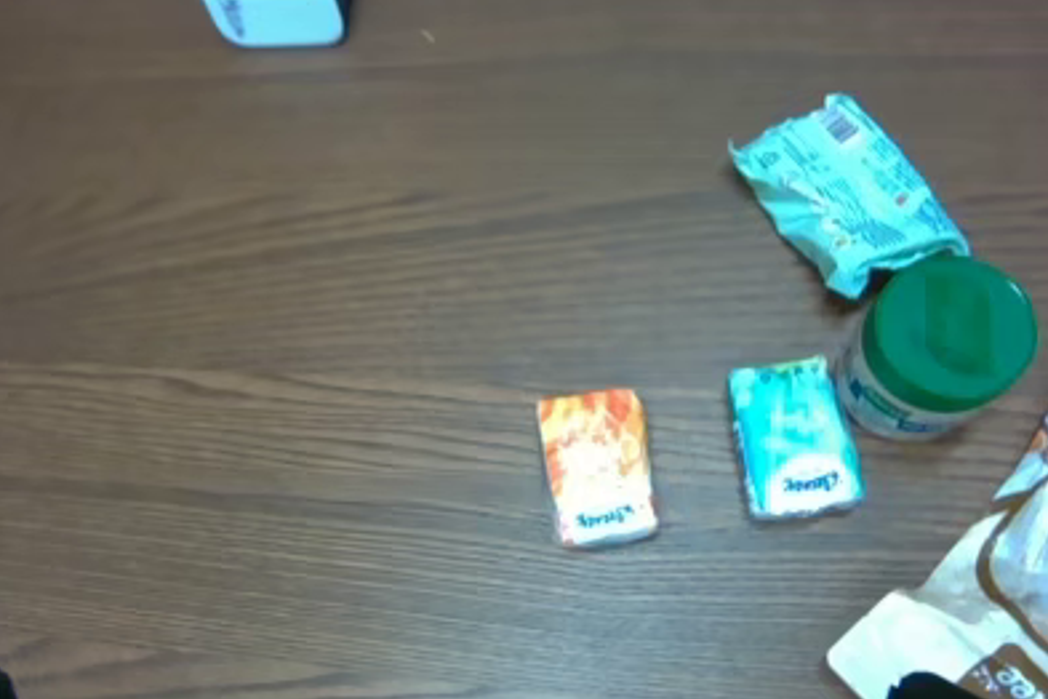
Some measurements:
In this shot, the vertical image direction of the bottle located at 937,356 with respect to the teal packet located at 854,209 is down.
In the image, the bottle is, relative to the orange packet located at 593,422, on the right.
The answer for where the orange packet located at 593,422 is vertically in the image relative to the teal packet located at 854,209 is down.
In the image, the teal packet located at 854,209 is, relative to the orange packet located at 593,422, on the right.
